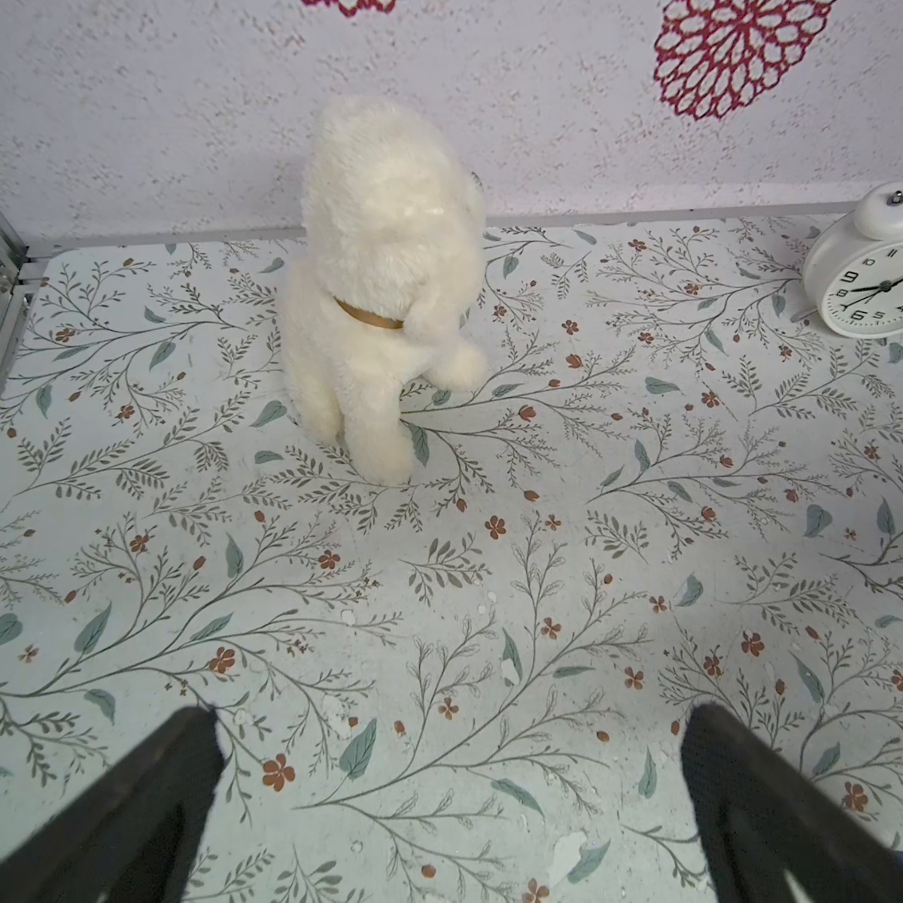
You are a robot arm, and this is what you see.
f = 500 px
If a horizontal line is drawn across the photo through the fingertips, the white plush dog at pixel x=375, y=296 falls above it.
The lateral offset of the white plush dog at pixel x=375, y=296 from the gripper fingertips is 50 millimetres left.
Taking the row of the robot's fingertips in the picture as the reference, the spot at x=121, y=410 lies above it.
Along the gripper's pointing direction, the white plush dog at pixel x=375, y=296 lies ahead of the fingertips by 231 millimetres.
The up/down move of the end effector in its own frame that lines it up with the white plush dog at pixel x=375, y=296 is 30 millimetres up.
